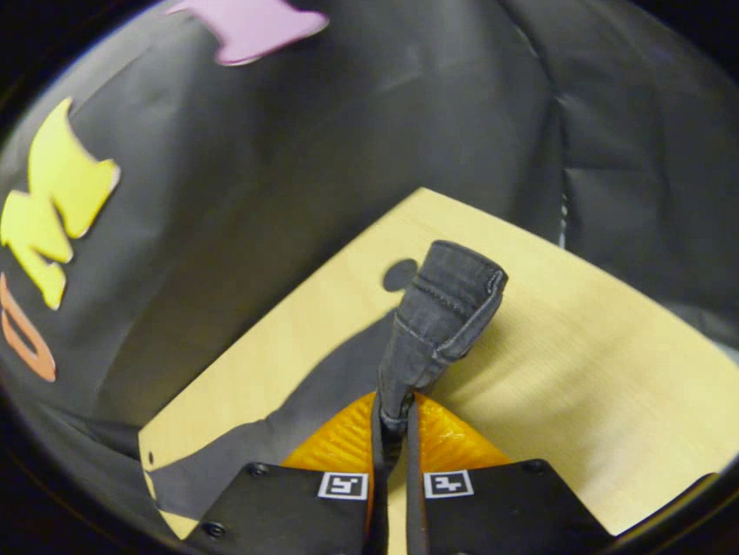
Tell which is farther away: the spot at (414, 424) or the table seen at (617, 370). table seen at (617, 370)
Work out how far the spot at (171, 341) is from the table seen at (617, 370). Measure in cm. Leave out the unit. 63.0
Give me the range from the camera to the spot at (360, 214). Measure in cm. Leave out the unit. 47.0
